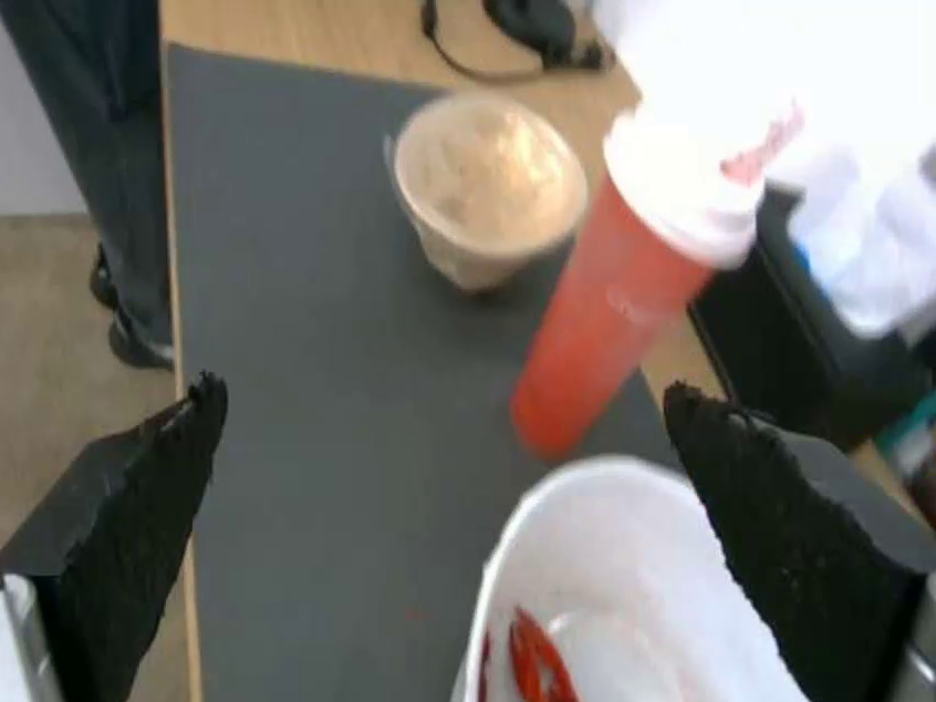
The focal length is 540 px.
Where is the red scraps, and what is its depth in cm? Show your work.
Position in the image: (550, 692)
Opposite edges: (524, 700), (569, 673)
Size in the image = √((569 - 524)² + (700 - 673)²) = 52 px
True size ≈ 3.0 cm
Depth = focal length · true size / size in the image = 540 · 3.0 / 52 = 31.2 cm
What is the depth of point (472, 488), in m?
0.39
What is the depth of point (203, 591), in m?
0.30
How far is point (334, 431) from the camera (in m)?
0.38
